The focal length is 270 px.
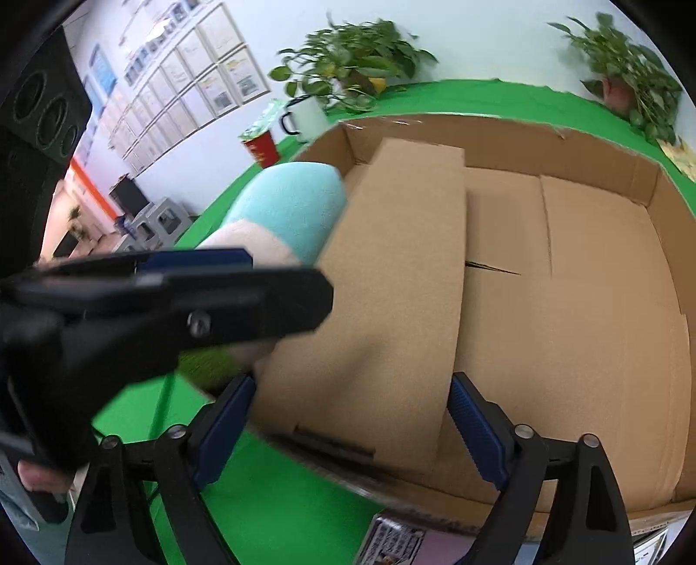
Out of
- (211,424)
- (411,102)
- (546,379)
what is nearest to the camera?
(211,424)

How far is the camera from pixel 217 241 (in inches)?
4.94

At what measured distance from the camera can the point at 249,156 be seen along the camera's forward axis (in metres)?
1.495

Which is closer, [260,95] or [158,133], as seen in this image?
[260,95]

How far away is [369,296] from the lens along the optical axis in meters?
0.127

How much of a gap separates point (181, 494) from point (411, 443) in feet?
0.267

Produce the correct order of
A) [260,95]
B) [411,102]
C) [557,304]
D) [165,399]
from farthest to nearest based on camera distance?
[260,95] > [411,102] > [165,399] > [557,304]

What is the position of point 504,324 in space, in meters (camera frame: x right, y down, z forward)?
(0.105, 0.015, 0.157)

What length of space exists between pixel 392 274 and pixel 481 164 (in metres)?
0.233

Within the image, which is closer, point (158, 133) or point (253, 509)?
point (253, 509)

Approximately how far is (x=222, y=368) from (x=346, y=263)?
0.081 meters

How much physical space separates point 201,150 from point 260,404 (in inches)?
87.03

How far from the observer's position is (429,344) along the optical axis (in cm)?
11.1

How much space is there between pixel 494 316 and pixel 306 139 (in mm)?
566

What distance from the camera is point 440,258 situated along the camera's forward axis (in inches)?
5.26

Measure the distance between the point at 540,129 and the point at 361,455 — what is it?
0.323m

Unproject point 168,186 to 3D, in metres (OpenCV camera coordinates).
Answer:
(-1.932, -1.244, 2.220)

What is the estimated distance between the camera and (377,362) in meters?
0.111

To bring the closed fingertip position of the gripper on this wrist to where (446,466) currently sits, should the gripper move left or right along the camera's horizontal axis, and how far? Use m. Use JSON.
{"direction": "right", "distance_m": 0.054}

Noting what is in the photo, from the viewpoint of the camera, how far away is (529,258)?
17.7 centimetres

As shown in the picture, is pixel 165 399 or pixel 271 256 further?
pixel 165 399

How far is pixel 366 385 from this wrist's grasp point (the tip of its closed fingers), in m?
0.024

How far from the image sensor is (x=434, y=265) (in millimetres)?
132

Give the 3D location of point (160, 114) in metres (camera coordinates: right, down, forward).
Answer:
(-1.530, -1.535, 1.379)

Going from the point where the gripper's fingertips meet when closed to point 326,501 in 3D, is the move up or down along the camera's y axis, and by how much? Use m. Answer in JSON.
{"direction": "down", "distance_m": 0.085}

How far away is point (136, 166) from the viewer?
2.164m

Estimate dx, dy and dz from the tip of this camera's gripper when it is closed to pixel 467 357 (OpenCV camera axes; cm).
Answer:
(7.4, -0.1, 2.5)
